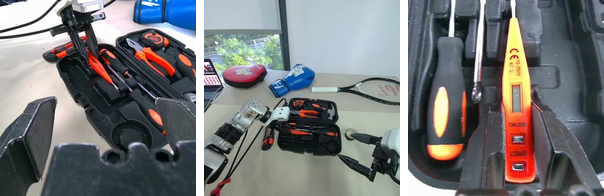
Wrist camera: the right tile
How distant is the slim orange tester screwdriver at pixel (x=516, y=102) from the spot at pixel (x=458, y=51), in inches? about 2.2 inches
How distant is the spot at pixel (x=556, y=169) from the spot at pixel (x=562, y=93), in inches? about 2.7 inches
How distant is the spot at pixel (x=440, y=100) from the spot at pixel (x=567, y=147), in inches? about 3.0 inches
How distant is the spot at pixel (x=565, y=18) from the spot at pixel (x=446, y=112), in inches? about 4.8 inches
